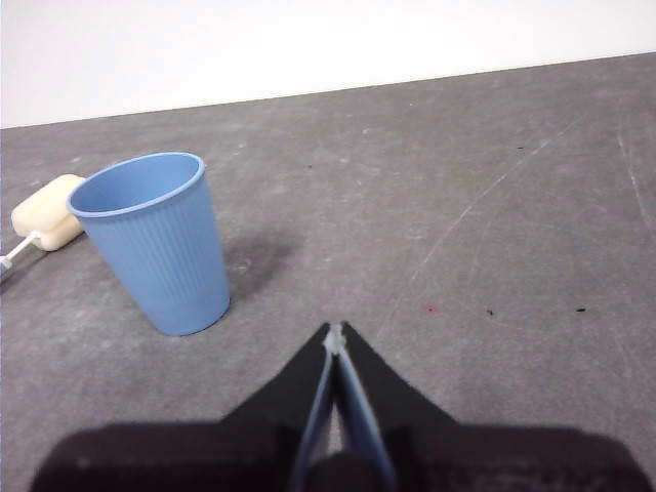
pixel (129,284) vs pixel (632,179) nearer: pixel (129,284)
pixel (420,412) vs pixel (108,38) nearer: pixel (420,412)
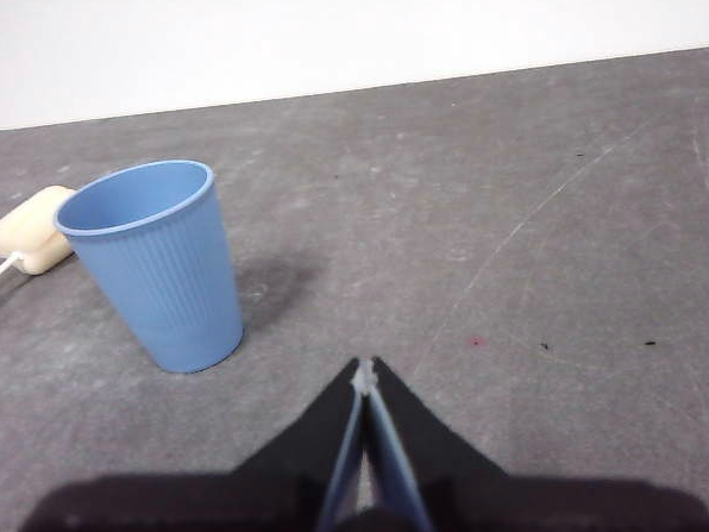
pixel (365,470) vs pixel (108,44) nearer: pixel (365,470)
pixel (107,74) vs pixel (677,408) nearer: pixel (677,408)
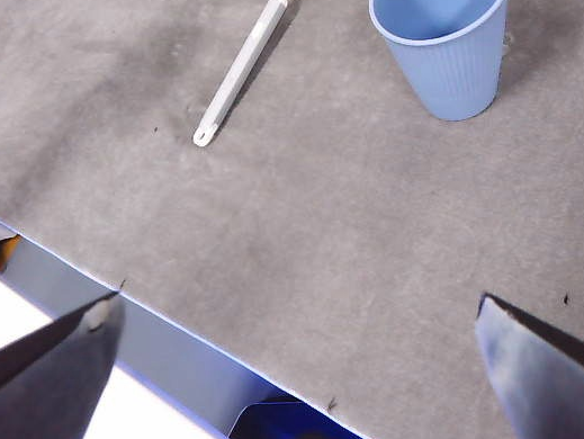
pixel (530,368) vs pixel (189,116) nearer: pixel (530,368)
pixel (150,55) vs pixel (493,333) nearer: pixel (493,333)
